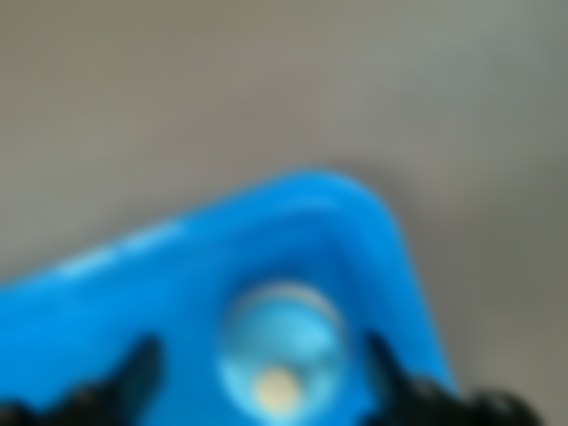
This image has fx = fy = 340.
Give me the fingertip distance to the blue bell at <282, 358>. About 21mm from the blue bell at <282, 358>.
